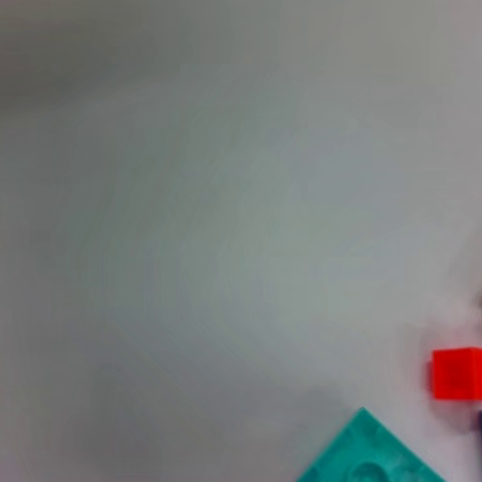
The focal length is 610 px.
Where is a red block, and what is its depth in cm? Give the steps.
Pixel: (462, 371)
Edge pixels: (463, 348), (463, 399)
Apparent span = 399 - 348 = 51 px
Physical span ~ 1.5 cm
Distance = focal length * physical span / apparent span = 610 * 1.5 / 51 = 17.9 cm
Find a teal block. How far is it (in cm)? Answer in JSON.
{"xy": [364, 454], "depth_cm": 18.9}
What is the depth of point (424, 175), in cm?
21.9
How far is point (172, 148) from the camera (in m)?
0.24
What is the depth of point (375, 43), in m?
0.24
